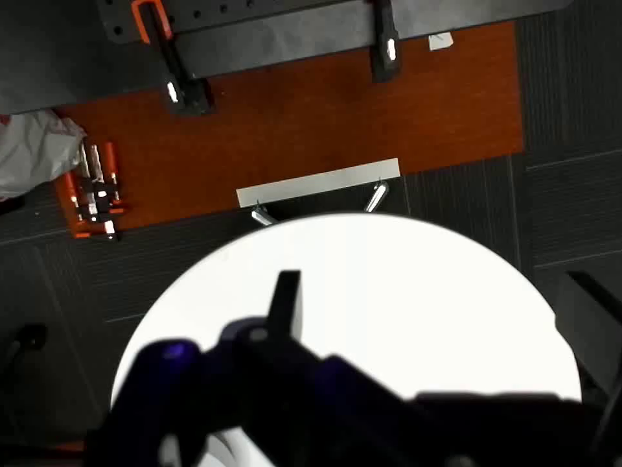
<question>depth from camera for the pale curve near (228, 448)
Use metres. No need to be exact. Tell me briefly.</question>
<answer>Its depth is about 0.6 metres.</answer>
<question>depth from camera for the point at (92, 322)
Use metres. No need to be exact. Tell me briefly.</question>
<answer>Its depth is about 1.4 metres.</answer>
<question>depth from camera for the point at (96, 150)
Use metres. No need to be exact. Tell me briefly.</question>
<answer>Its depth is about 1.2 metres.</answer>
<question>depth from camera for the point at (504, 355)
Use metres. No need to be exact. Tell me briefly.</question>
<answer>Its depth is about 0.6 metres.</answer>
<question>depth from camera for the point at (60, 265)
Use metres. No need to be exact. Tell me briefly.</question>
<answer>Its depth is about 1.3 metres.</answer>
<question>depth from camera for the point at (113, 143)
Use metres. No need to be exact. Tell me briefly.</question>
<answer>Its depth is about 1.2 metres.</answer>
